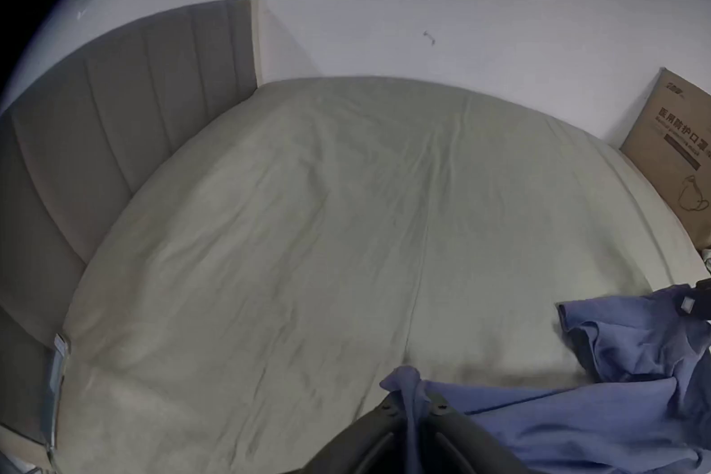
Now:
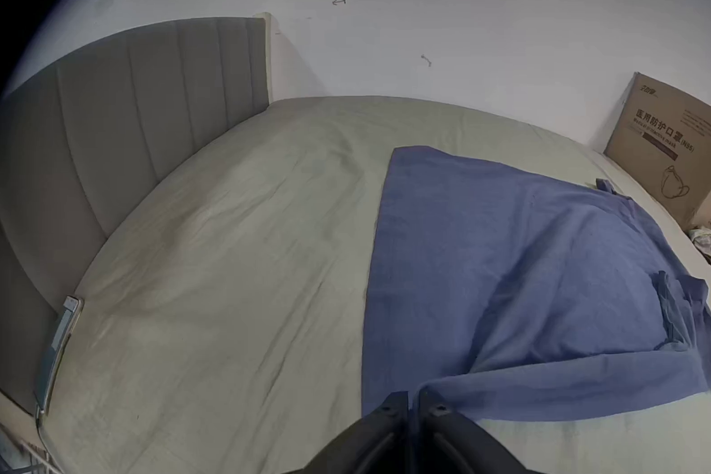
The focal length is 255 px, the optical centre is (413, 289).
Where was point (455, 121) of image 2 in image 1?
[455, 111]
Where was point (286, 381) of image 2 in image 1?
[240, 462]
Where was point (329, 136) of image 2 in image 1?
[304, 137]
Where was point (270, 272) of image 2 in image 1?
[220, 340]
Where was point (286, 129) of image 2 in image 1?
[263, 126]
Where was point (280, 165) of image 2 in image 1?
[244, 181]
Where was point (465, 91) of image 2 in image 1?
[471, 73]
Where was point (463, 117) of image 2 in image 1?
[466, 105]
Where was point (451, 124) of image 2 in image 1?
[450, 115]
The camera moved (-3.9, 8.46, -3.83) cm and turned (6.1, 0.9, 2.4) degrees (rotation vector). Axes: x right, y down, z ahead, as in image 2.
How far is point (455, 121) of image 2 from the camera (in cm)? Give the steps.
Match in image 1: (455, 111)
Lens distortion: too large to triangulate
Depth ≈ 60.2 cm
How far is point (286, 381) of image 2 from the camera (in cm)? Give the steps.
Match in image 1: (240, 462)
Lens distortion: too large to triangulate
Depth ≈ 15.3 cm
